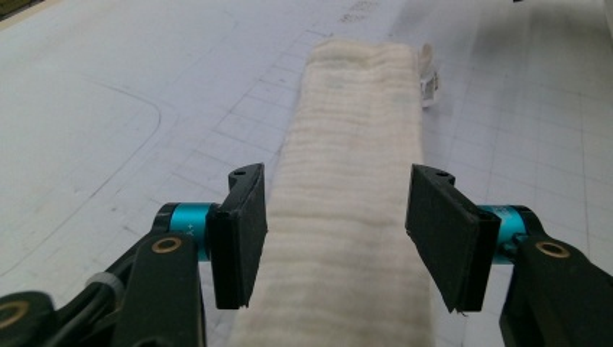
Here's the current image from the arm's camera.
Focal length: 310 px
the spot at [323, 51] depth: 25.7 cm.
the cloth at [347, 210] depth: 16.7 cm.
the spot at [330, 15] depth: 29.5 cm.
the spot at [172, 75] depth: 24.4 cm.
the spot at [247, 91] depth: 22.9 cm.
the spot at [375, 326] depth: 13.3 cm.
